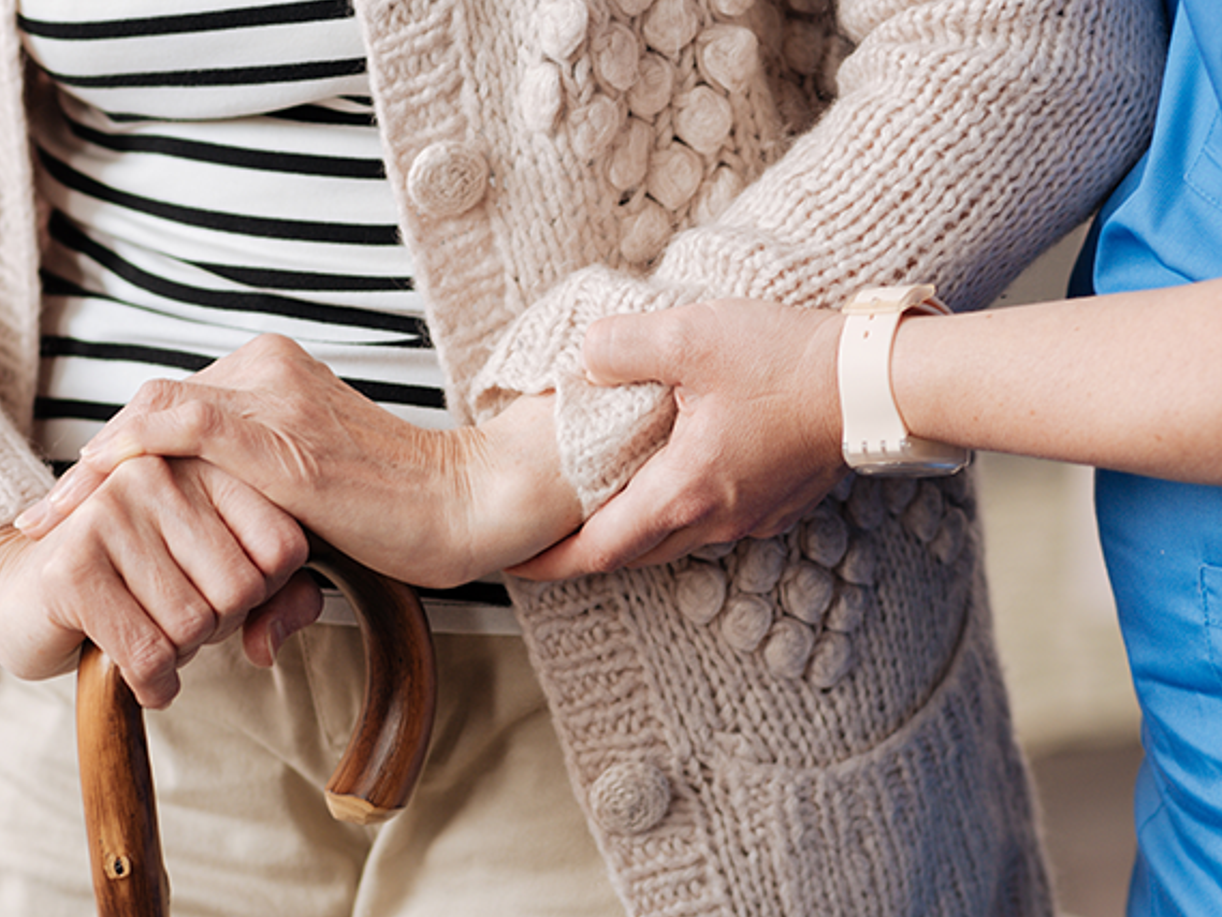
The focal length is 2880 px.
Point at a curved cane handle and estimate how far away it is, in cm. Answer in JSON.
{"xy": [385, 690], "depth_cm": 93.8}
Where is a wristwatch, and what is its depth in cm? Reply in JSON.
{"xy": [873, 389], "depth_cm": 90.8}
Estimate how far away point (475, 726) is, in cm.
101.2
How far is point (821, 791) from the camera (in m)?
0.99
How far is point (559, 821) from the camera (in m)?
1.00
